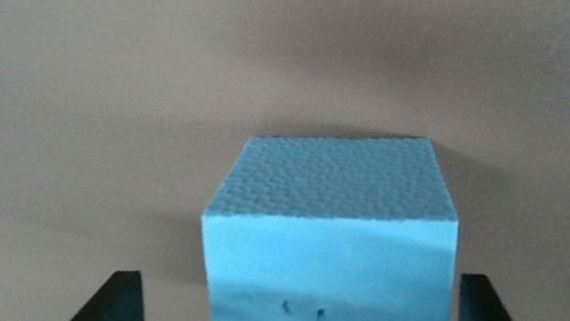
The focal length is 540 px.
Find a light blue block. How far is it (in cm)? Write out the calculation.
Position in the image: (332, 232)
Opposite edges: (208, 282), (451, 282)
Apparent size = 451 - 208 = 243 px
Real size ≈ 5.8 cm
Distance from the camera = focal length × real size / apparent size = 540 × 5.8 / 243 = 12.9 cm
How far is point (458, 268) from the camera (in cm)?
19.0
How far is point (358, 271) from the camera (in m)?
0.13
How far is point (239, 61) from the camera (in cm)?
17.6
